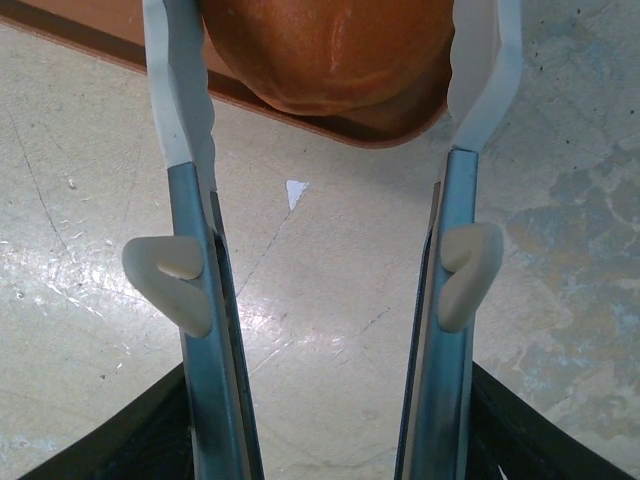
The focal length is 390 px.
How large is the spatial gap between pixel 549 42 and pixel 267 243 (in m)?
0.153

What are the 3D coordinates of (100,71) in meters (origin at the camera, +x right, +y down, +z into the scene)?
(-0.091, -0.069, 0.160)

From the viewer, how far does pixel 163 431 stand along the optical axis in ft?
0.230

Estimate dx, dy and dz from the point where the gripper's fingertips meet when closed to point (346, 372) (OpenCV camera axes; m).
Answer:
(0.012, 0.038, 0.109)

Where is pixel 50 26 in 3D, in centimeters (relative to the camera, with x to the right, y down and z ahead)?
(-10.4, -8.2, 15.0)

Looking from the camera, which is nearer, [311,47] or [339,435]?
[311,47]

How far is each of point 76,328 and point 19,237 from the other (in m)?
0.049

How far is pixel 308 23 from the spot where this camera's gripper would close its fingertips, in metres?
0.094

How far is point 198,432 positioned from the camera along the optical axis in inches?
2.77

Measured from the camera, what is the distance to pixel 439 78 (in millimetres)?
161

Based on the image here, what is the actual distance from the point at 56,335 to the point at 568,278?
25.7 cm

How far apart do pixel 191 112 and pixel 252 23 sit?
0.126 ft

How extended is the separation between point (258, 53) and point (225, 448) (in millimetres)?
104

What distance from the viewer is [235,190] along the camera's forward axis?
176 millimetres

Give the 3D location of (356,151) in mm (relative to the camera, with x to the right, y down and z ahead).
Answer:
(16, -39, 175)

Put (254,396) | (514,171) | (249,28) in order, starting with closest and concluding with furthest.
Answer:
(249,28) < (514,171) < (254,396)

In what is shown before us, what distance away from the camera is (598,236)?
19.4 cm

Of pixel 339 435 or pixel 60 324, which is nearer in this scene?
pixel 60 324

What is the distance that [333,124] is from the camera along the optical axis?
0.164 meters

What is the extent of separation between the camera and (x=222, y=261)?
83mm

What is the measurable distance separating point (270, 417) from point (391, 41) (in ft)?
0.611

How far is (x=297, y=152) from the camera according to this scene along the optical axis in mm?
174

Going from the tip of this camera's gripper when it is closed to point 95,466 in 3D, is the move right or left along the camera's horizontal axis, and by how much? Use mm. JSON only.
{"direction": "left", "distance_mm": 32}

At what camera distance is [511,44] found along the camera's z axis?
0.275 feet

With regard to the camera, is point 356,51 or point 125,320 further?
point 125,320

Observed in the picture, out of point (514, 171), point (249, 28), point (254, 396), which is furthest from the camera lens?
point (254, 396)

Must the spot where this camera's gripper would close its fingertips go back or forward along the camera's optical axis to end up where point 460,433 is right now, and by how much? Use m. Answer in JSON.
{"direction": "back", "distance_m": 0.025}
